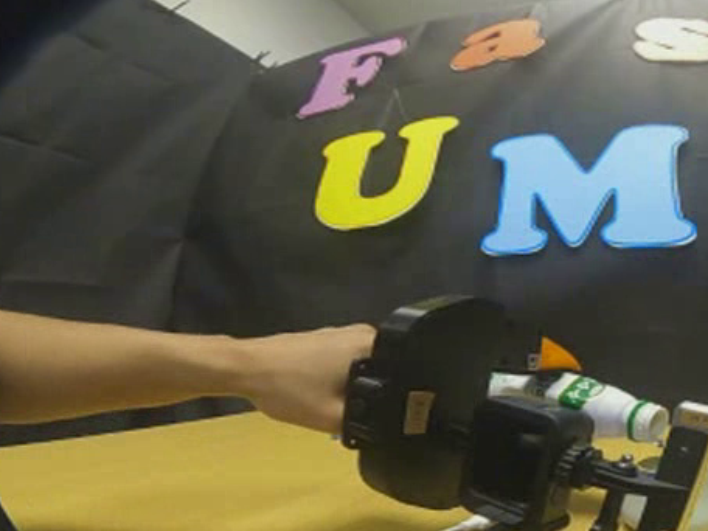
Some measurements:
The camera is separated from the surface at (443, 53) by 1.045 meters.
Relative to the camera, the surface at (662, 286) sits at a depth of 0.629 meters.
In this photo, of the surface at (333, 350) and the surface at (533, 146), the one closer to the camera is the surface at (333, 350).
